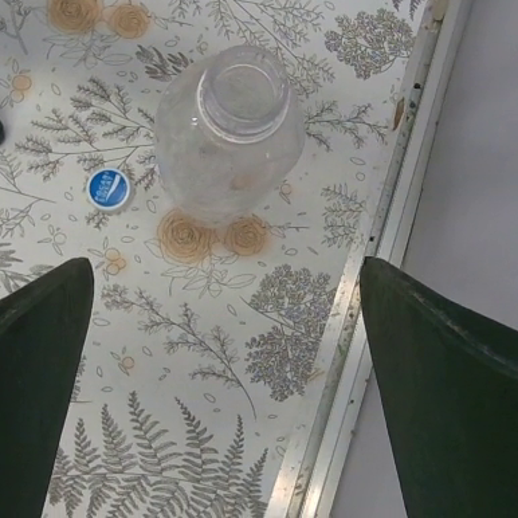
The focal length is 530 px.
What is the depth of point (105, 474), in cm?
33.7
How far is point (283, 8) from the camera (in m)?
0.392
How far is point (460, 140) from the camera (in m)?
0.370
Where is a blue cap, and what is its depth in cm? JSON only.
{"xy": [106, 188], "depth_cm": 34.7}
